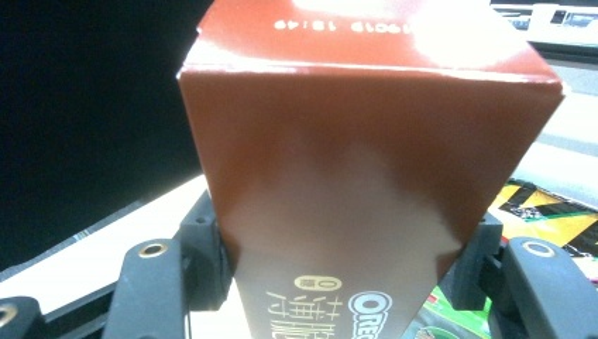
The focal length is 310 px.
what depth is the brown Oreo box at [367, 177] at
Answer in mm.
54
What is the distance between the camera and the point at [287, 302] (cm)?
9.0
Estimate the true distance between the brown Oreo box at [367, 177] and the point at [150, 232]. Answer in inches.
18.7
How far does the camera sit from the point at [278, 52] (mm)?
44
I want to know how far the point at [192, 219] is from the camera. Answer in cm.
7.2
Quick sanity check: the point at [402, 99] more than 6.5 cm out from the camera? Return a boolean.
false
